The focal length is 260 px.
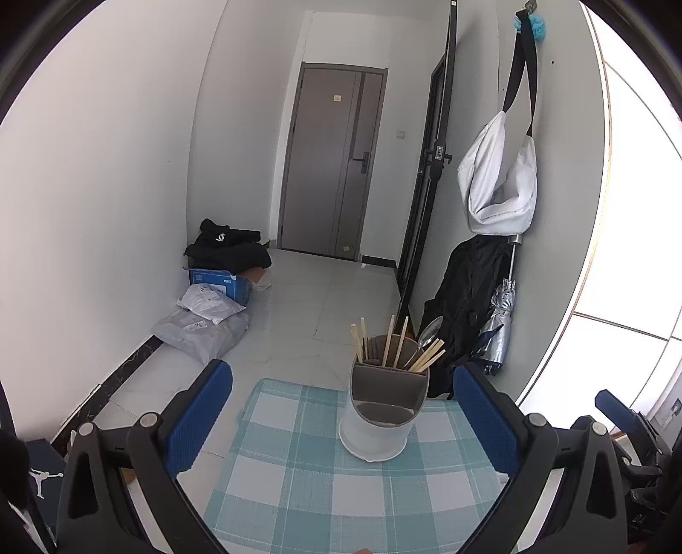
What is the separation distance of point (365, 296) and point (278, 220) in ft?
4.237

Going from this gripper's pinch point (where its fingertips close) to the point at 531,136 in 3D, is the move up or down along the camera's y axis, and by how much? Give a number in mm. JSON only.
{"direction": "up", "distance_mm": 405}

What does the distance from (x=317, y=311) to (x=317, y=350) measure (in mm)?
392

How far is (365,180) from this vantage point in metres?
2.368

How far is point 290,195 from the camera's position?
98.73 inches

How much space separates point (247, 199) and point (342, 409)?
1.912 meters

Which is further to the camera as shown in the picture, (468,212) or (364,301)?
(364,301)

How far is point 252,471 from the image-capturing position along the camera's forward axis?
0.303m

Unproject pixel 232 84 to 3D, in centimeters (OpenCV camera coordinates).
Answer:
(-66.9, -128.7, 115.6)

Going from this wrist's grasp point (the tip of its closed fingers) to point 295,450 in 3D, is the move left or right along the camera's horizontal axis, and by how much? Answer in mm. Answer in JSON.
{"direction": "left", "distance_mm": 71}

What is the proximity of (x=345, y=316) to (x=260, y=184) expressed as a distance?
139.8cm

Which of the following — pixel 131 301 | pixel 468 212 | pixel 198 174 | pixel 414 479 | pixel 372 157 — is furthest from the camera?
pixel 372 157

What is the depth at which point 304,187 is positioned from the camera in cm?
246.1

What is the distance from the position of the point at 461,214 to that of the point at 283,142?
6.617ft

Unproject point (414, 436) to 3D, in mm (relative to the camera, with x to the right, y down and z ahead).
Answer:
(135, 262, 410)

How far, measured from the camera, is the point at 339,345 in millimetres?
1356

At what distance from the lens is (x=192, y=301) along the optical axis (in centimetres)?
117.7

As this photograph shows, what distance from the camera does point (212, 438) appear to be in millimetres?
719

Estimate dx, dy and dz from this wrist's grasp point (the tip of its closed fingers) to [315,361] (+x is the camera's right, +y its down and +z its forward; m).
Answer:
(-0.119, 0.296, 1.080)

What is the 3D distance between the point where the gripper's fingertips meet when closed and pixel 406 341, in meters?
0.271

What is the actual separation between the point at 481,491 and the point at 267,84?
250.0 centimetres

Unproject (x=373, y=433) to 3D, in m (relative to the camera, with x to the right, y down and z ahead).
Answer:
(0.045, 0.194, 0.321)

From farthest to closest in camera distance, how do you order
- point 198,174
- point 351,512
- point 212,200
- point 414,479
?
point 212,200 → point 198,174 → point 414,479 → point 351,512

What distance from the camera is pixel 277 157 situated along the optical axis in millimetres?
2294

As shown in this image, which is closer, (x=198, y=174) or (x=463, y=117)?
(x=463, y=117)

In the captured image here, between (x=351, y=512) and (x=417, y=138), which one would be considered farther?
(x=417, y=138)

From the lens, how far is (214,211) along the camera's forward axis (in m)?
1.477
